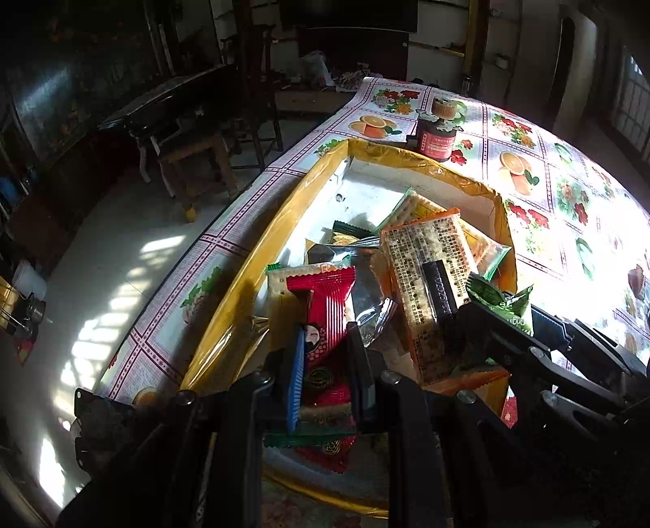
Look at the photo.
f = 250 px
(1) Using depth, how far is point <132, 136> from point <333, 64> (cm)? Just the number.
Solution: 184.4
(2) Camera-to-point <158, 269> range (cm)? Just the number.
Solution: 116.4
(3) Depth difference? point <486, 163> vs. point <429, 300>. (Unit: cm) Just the number.
Solution: 15.9
(4) How far from the camera would you say point <237, 106> is (cm)? Just the number.
Solution: 133.9
(5) distance from camera to point <235, 234> (cm)? Just the number.
Solution: 23.1
(6) I'd like the distance from the camera to point <132, 136>. (Unit: cm) Just the number.
Solution: 90.0
